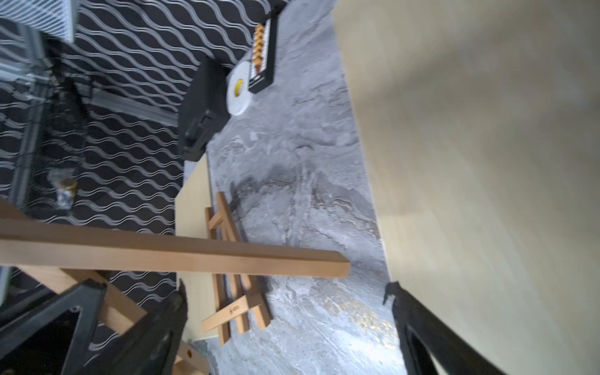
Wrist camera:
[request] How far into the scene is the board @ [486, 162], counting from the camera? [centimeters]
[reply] Close to 17.9 centimeters.
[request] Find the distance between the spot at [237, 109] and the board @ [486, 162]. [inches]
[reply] It's about 18.3 inches.
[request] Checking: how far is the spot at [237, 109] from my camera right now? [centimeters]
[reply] The camera is 50.7 centimeters from the spot at [237, 109].
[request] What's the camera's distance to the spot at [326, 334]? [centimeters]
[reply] 27.1 centimeters, roughly.
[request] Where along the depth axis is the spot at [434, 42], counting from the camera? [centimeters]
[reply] The camera is 22.0 centimeters from the spot at [434, 42].
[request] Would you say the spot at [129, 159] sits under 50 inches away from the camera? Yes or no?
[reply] Yes.
